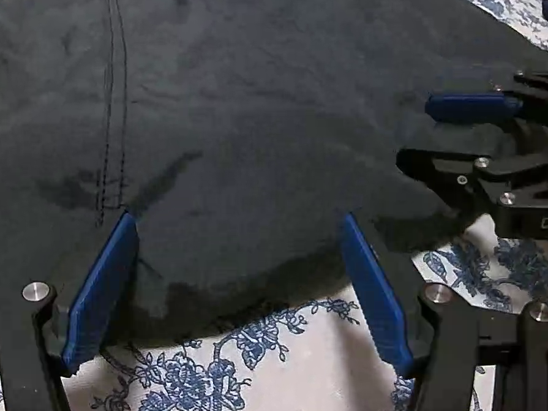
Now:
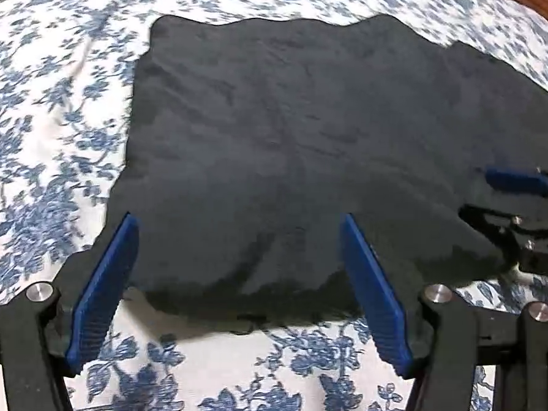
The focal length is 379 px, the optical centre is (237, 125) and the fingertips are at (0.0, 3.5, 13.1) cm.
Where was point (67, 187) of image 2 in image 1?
out of view
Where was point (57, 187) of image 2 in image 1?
out of view
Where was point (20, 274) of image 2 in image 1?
out of view
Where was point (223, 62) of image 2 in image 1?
[76, 5]
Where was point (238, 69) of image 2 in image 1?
[91, 10]
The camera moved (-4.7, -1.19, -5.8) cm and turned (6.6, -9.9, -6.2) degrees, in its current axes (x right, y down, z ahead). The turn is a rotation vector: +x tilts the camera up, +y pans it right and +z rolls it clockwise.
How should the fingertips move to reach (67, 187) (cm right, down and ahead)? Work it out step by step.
In image 1: out of view, so can't triangulate
Depth ≈ 22.1 cm
Right of the camera ≈ -10.9 cm
Down from the camera ≈ 4.0 cm
Offset = (right, down, depth) − fingertips = (-10.9, 4.0, 22.1) − (0.0, 3.5, 13.1) = (-10.9, 0.5, 9.0) cm
Would the fingertips close on that exact spot? no
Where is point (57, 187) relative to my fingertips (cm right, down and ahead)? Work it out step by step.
In image 1: out of view, so can't triangulate
Depth ≈ 22.0 cm
Right of the camera ≈ -11.5 cm
Down from the camera ≈ 4.0 cm
Offset = (right, down, depth) − fingertips = (-11.5, 4.0, 22.0) − (0.0, 3.5, 13.1) = (-11.5, 0.5, 8.9) cm
Would the fingertips close on that exact spot? no
